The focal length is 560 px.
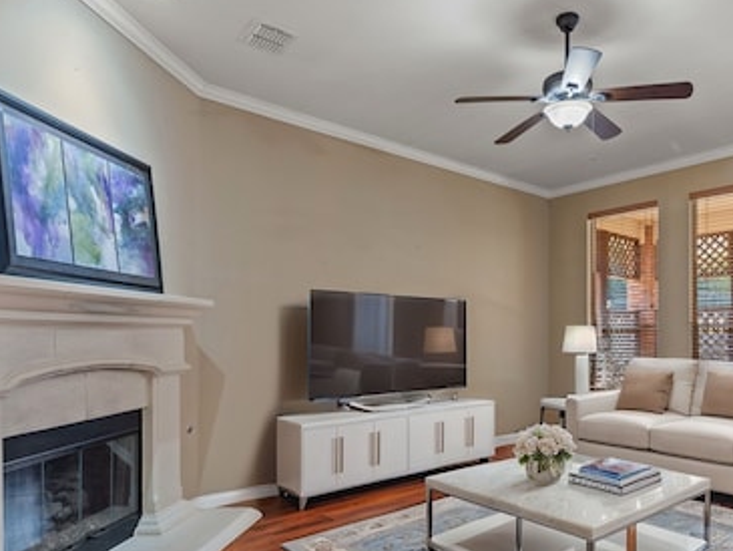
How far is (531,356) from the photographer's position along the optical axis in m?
5.86

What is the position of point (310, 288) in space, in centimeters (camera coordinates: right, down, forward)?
(-39, 12, 447)

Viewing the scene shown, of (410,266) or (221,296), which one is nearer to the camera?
(221,296)

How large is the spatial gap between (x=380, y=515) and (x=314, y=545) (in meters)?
0.59

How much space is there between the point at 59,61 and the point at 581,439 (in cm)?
405

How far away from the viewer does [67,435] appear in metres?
2.85

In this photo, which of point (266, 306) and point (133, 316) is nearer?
point (133, 316)

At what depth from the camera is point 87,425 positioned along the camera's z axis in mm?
2961

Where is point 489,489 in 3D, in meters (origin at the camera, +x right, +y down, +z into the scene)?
(0.60, 1.05, 2.58)

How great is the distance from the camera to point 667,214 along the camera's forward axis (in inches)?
194

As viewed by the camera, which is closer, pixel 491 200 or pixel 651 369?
pixel 651 369

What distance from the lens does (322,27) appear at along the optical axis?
3.22m

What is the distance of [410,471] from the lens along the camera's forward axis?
4.23 m

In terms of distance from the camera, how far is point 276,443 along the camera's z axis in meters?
4.15

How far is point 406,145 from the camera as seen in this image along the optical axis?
16.5 ft

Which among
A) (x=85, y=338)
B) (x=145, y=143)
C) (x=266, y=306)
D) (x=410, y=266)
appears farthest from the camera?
(x=410, y=266)

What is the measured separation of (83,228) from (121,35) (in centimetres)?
112

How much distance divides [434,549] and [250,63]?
302cm

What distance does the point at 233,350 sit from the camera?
4099 mm

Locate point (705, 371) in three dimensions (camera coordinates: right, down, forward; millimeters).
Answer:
(2783, 772, 4112)

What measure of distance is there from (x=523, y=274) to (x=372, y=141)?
7.19 ft

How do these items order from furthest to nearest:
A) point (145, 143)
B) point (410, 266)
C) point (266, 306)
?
point (410, 266)
point (266, 306)
point (145, 143)

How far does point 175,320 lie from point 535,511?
2302 mm
